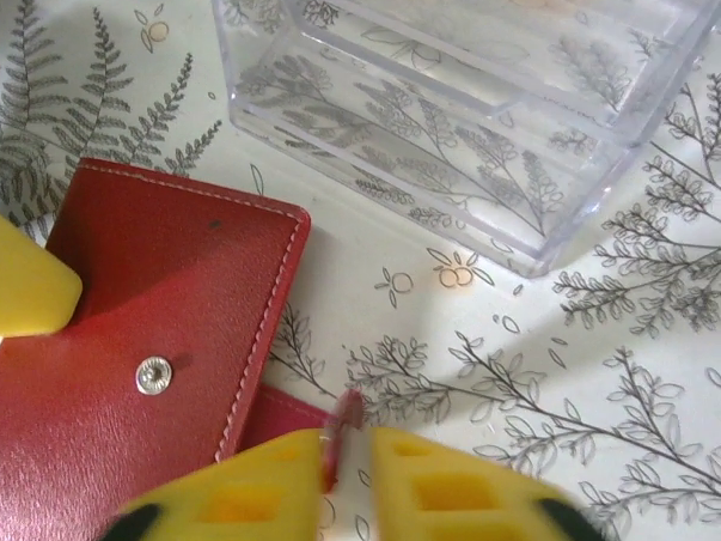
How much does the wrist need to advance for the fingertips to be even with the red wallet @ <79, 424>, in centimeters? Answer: 2.1 centimeters
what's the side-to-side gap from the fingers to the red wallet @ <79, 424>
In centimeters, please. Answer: left: 6.7 centimeters
